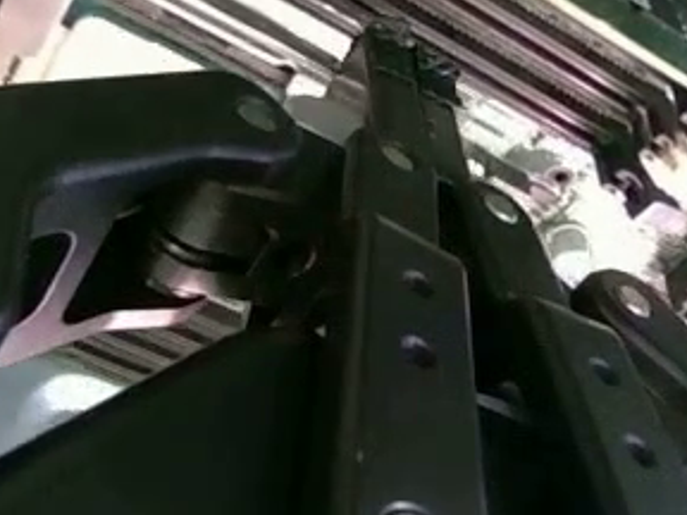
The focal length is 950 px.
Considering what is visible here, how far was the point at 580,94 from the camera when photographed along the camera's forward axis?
0.172 metres

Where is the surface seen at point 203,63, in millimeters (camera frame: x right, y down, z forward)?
(-25, -35, 168)

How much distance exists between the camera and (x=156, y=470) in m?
0.069

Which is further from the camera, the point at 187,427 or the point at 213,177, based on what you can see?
the point at 213,177

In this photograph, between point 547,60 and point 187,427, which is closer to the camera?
point 187,427

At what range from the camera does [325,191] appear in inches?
4.47

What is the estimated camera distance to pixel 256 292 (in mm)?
110

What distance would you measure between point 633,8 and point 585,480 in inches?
3.23

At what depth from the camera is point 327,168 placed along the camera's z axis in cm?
11.7

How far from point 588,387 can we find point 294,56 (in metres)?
0.099

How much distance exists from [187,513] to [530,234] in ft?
0.219

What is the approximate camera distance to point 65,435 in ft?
0.226

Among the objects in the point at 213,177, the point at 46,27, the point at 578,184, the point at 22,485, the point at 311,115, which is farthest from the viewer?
the point at 578,184

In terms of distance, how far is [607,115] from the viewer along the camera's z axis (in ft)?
0.588

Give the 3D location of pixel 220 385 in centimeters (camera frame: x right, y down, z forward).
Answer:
(-1.0, 1.0, 7.9)

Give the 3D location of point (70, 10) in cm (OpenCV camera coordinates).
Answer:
(-4.8, -4.3, 16.1)

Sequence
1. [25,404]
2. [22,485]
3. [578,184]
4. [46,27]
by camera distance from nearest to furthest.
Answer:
[22,485], [46,27], [578,184], [25,404]

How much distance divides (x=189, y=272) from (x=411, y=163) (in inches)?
1.24

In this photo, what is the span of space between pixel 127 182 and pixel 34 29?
83 millimetres

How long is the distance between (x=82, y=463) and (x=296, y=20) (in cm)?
11.4

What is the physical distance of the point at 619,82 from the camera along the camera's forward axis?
169mm

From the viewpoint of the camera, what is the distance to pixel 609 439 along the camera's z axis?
8.3 cm

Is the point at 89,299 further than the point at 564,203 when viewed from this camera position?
No
